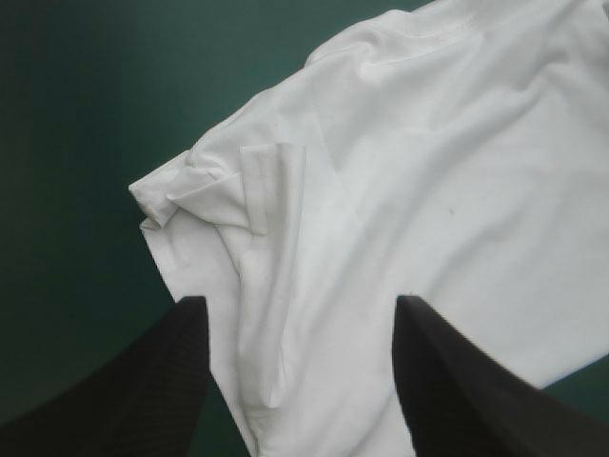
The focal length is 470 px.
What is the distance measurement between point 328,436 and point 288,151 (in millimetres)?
196

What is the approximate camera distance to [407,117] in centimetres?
38.5

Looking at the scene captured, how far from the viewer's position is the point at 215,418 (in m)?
0.33

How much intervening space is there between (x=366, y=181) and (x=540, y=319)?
165mm

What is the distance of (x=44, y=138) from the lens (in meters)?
0.37

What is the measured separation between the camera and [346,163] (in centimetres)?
37.3

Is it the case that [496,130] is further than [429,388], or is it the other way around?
[496,130]

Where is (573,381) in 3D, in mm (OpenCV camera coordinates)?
(199, 129, 348)

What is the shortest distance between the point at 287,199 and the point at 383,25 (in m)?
0.18

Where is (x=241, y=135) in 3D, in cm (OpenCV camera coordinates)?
(-4.4, -5.1, 34.8)

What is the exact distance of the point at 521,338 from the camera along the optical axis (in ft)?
1.15

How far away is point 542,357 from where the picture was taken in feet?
1.15

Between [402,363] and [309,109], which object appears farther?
[309,109]

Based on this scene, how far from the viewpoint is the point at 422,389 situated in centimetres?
9.7

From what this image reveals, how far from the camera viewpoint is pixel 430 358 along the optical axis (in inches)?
3.61

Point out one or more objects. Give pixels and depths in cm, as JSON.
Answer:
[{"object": "cloth", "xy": [428, 190], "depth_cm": 37.2}]

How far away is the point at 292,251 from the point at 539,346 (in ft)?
0.65

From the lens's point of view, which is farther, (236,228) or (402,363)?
(236,228)
